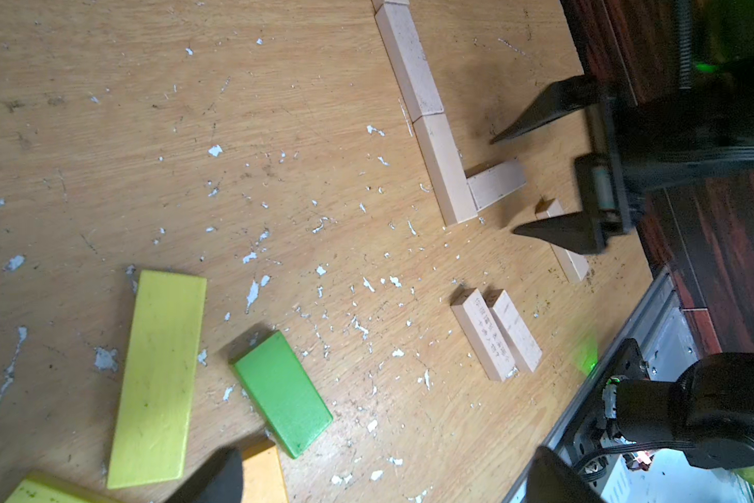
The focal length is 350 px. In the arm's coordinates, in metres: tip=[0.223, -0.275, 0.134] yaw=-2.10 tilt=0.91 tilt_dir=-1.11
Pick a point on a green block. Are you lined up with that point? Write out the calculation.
Green block: pixel (273, 377)
Going straight down, the gripper lands at: (248, 412)
Gap right in the picture ≈ 0.008 m
Gap up in the picture ≈ 0.018 m
Picture right, in the arm's axes = (cos(yaw), sin(yaw)) = (cos(-2.10), sin(-2.10)) = (-0.505, -0.863)
Picture up, in the arm's axes = (-sin(yaw), cos(yaw)) = (0.863, -0.505)
Move = gap right * picture right + gap up * picture up = 0.008 * (-0.505, -0.863) + 0.018 * (0.863, -0.505) = (0.011, -0.016) m
Target = tip + move = (0.223, -0.275) + (0.011, -0.016) = (0.234, -0.291) m
Distance to move = sqrt(0.011^2 + (-0.016)^2) = 0.019 m
Lined up (within 0.02 m)? 0.019 < 0.02, so yes
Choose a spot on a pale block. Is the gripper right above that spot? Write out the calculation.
Pale block: pixel (476, 321)
Going straight down, the gripper lands at: (248, 412)
Gap right in the picture ≈ 0.175 m
Gap up in the picture ≈ 0.055 m
Picture right, in the arm's axes = (cos(yaw), sin(yaw)) = (cos(-2.10), sin(-2.10)) = (-0.505, -0.863)
Picture up, in the arm's axes = (-sin(yaw), cos(yaw)) = (0.863, -0.505)
Move = gap right * picture right + gap up * picture up = 0.175 * (-0.505, -0.863) + 0.055 * (0.863, -0.505) = (-0.041, -0.179) m
Target = tip + move = (0.223, -0.275) + (-0.041, -0.179) = (0.182, -0.454) m
Distance to move = sqrt((-0.041)^2 + (-0.179)^2) = 0.184 m
Lined up (within 0.02 m)? 0.184 >= 0.02, so no
